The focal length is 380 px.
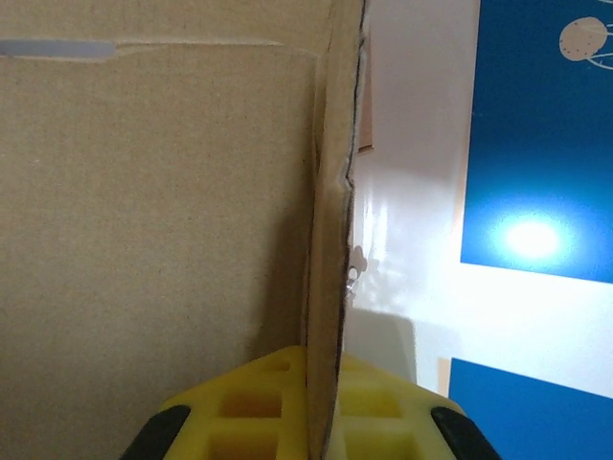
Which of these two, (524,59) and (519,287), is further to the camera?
(519,287)

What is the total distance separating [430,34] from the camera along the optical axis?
1.316ft

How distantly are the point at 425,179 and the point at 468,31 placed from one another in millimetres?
158

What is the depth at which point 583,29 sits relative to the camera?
34.2 centimetres

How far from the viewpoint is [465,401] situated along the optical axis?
18.70 inches

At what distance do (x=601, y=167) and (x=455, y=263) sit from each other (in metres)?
0.169

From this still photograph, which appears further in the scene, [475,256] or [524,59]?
[475,256]

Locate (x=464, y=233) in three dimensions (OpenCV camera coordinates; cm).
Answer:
(18.3, 0.4, 43.1)

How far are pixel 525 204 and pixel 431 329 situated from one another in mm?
187

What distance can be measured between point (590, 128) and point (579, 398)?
0.288 meters

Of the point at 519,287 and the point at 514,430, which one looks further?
the point at 514,430

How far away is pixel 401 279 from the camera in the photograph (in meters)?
0.479

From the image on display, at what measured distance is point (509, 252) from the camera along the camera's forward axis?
413mm

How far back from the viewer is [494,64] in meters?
0.380

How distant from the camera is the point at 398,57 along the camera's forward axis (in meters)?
0.421

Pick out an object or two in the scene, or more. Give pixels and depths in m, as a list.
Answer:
- bright glare [532,239]: 0.400 m

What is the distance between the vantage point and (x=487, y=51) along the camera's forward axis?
0.381m

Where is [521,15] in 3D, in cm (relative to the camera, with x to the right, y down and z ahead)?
(21.0, -20.7, 36.1)
